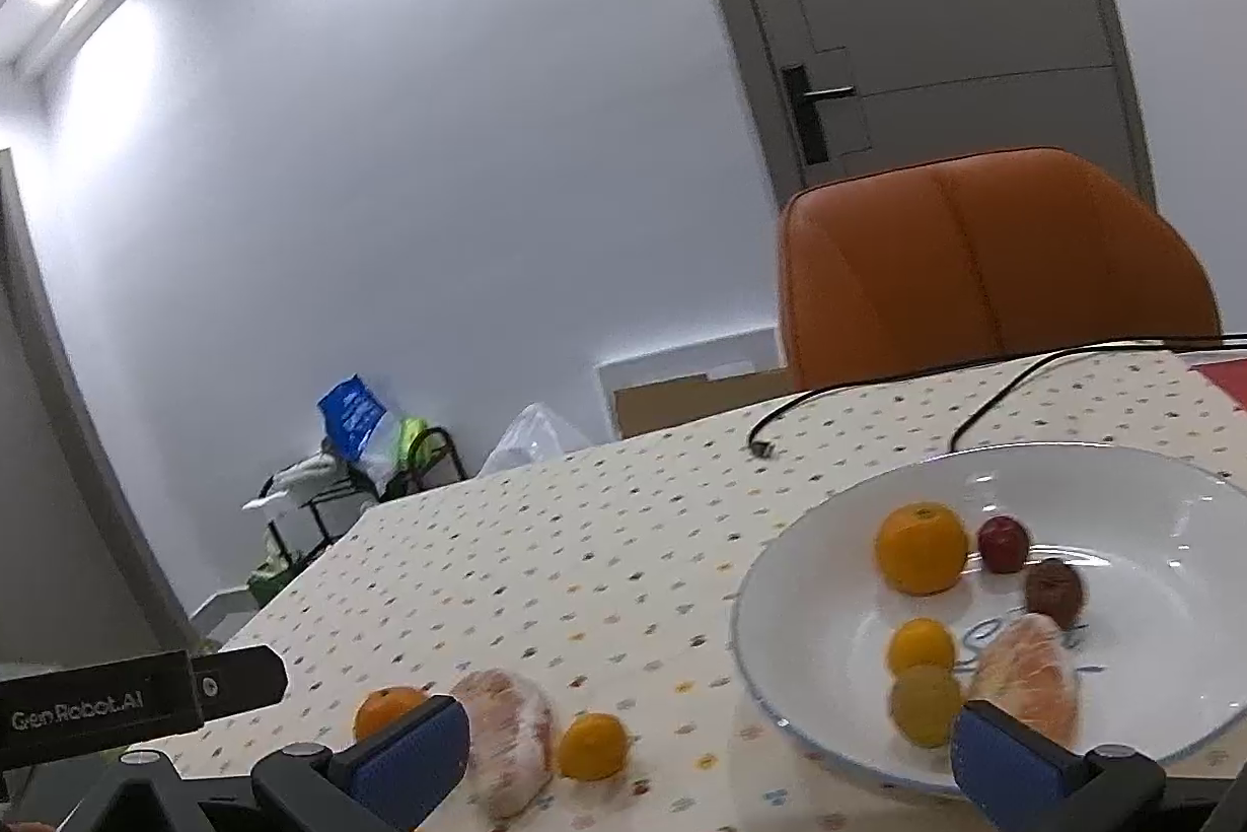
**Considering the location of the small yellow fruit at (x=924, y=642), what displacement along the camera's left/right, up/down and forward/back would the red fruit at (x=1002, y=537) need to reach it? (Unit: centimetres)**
left 4.8; down 3.5; back 4.8

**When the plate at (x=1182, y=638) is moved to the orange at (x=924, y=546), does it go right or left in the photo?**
left

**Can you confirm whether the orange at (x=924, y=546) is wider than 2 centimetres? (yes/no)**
Yes.

